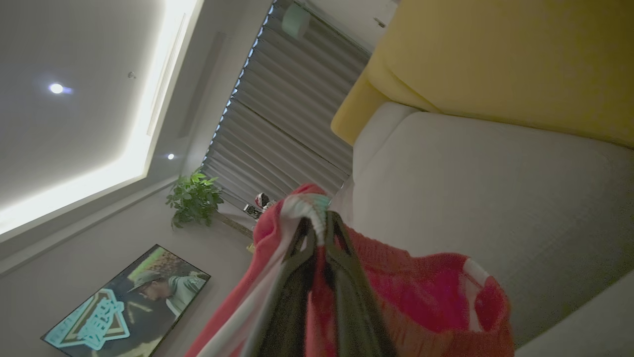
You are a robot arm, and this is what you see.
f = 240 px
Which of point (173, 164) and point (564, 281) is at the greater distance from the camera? point (173, 164)
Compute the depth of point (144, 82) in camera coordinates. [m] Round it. about 2.4 meters
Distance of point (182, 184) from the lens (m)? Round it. about 2.9 meters
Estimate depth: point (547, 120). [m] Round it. about 0.4 meters
